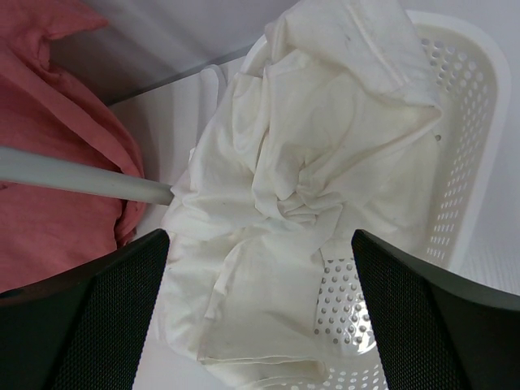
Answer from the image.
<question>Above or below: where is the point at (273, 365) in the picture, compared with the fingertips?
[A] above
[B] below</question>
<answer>B</answer>
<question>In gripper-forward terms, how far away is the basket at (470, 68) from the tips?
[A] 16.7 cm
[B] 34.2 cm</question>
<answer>A</answer>
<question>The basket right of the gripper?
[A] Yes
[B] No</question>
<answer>A</answer>
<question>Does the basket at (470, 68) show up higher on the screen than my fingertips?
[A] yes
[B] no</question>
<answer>A</answer>
